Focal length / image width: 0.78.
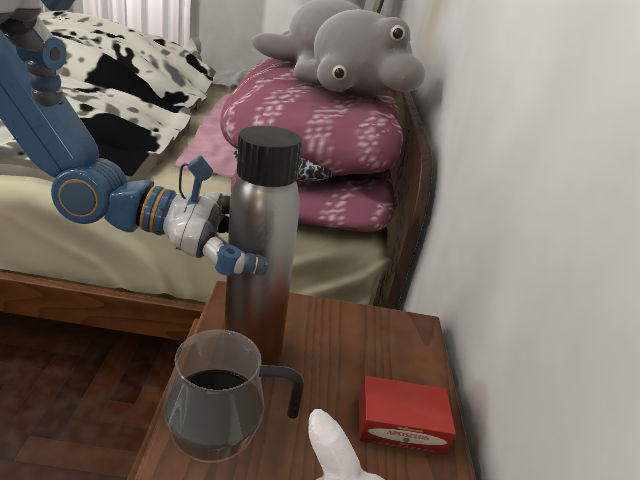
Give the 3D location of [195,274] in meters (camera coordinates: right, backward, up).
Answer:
(-0.316, -1.279, -0.088)

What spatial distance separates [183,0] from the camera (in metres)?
2.793

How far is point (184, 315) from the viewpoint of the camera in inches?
51.26

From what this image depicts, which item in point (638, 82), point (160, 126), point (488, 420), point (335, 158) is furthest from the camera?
point (160, 126)

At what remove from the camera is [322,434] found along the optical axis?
21.08 inches

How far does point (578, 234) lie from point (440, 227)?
534 millimetres

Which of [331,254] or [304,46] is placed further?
[304,46]

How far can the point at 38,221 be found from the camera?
1.227m

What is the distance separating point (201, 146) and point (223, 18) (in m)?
1.723

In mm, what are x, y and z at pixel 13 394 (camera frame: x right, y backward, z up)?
(-816, -1340, -411)

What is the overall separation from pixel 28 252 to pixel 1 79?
33.24 inches

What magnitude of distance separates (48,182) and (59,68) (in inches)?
35.66

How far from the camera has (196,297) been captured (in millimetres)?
1316

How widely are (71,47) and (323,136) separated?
0.997 m

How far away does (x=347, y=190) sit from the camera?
48.20 inches

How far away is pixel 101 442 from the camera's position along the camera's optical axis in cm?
126.3

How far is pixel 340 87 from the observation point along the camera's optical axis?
1199 mm

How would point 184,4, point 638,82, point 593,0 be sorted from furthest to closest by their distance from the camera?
point 184,4 → point 593,0 → point 638,82

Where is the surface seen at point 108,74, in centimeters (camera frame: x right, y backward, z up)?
(-68.0, -162.0, 53.2)

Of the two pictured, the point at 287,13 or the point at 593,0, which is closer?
the point at 593,0

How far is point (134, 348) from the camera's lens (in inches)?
60.88

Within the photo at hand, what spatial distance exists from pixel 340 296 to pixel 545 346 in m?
0.767

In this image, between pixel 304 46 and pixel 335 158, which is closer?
pixel 335 158
